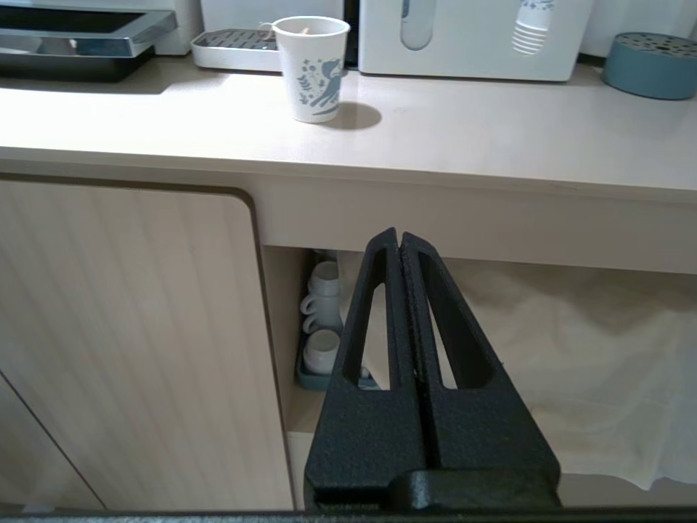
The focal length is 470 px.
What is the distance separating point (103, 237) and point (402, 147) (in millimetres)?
325

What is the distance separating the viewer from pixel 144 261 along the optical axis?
52.2 cm

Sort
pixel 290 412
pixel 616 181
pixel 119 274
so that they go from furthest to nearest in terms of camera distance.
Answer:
pixel 290 412, pixel 119 274, pixel 616 181

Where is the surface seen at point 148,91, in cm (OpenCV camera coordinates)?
(-23.4, -20.0, 56.1)

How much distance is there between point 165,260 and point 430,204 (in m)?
0.29

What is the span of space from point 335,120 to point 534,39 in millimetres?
284

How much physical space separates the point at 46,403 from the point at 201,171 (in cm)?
53.3

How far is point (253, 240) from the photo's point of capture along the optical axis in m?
0.49

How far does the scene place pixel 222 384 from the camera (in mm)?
664

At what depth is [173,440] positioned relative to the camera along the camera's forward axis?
78.5 centimetres

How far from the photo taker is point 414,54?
597mm

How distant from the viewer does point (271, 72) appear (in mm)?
617

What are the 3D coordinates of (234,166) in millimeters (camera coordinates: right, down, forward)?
(-106, -88, 444)

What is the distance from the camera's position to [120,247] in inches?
20.14

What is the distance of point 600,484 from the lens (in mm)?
797

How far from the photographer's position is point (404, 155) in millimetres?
453

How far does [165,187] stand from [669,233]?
493 mm

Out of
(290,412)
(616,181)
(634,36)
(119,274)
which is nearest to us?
(616,181)

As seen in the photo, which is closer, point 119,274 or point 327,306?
point 119,274

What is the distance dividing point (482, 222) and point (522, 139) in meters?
0.10

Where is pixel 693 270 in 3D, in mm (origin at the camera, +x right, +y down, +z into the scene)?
(362, 10, 487)

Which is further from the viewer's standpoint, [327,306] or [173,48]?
[327,306]

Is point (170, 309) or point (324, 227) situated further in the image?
point (170, 309)
